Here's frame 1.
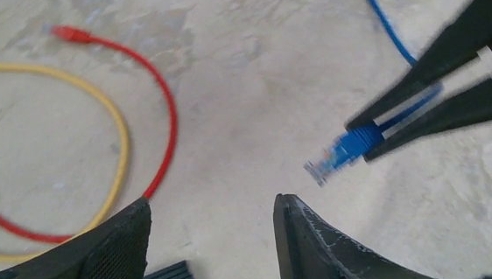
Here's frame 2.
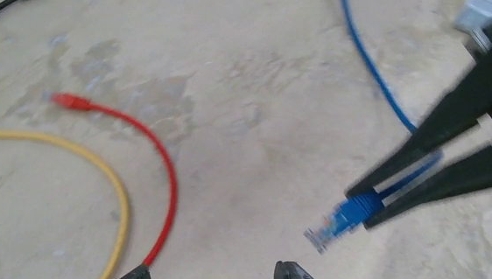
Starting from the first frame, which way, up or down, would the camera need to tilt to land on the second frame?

up

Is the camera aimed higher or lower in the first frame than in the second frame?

lower

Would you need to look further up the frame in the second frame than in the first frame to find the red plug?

no

